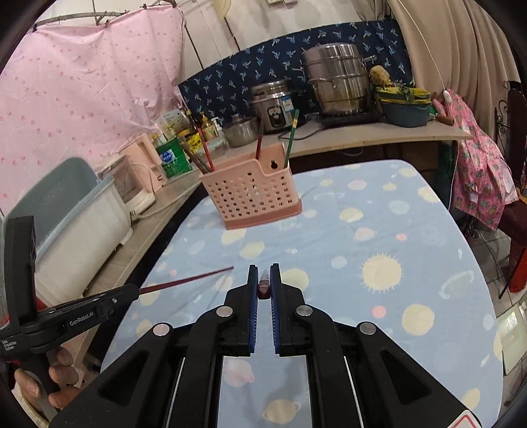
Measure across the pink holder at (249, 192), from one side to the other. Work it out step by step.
Real size ≈ 16.2 cm
Edges: (239, 155), (260, 224)
Apparent size = √((260 - 239)² + (224 - 155)²) = 72 px
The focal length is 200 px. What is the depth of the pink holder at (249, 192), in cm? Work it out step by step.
Distance from the camera = focal length · real size / apparent size = 200 · 16.2 / 72 = 45.0 cm
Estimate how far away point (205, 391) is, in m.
0.04
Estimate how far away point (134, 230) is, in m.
0.53
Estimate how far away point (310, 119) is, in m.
1.03
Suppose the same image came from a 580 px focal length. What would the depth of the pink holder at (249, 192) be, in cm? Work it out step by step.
Distance from the camera = focal length · real size / apparent size = 580 · 16.2 / 72 = 130.5 cm
